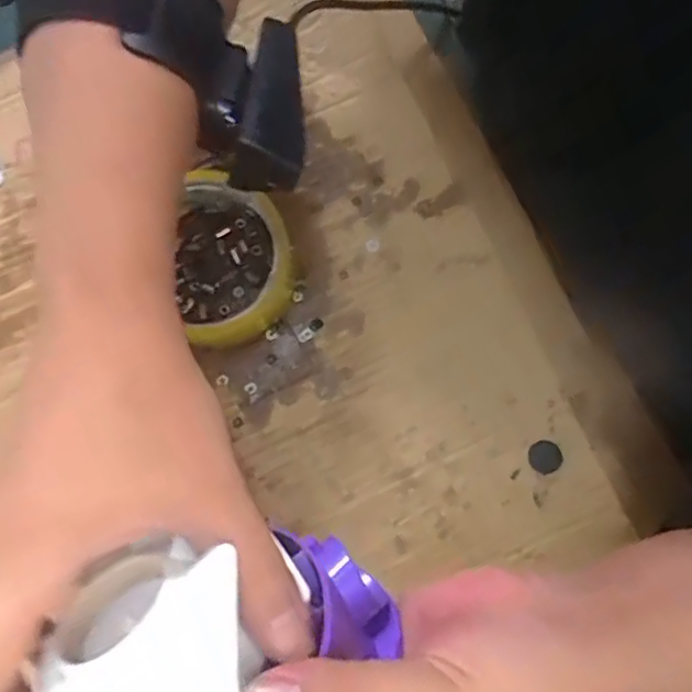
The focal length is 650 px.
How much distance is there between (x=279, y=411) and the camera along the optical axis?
376mm

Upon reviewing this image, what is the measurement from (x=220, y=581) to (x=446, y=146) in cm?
28.3

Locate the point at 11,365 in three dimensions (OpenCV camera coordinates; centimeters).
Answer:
(-19.1, 1.1, 36.9)

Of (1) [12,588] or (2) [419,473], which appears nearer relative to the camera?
(1) [12,588]

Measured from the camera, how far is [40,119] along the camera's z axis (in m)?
0.23

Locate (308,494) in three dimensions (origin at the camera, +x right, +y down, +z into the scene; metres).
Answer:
(-0.022, 0.085, 0.368)

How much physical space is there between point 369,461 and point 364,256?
120mm

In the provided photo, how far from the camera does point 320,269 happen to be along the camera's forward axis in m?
0.39

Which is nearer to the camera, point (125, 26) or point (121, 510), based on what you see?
point (121, 510)

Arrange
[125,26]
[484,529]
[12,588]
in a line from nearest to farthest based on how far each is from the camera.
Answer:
[12,588]
[125,26]
[484,529]

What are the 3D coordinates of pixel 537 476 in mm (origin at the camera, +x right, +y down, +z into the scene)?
(109, 74, 367)

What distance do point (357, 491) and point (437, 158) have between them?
0.20 m

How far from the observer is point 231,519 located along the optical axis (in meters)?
0.21

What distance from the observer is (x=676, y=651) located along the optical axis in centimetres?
23.4

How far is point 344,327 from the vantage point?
381mm

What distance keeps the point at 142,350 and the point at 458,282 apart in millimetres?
220

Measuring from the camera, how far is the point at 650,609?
245 millimetres

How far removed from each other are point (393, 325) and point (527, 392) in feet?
0.28

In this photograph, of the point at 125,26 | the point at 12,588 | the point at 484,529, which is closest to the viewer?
the point at 12,588

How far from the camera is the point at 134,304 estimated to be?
205 millimetres

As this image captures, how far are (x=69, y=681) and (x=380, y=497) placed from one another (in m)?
0.19

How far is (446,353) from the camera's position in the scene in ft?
1.23
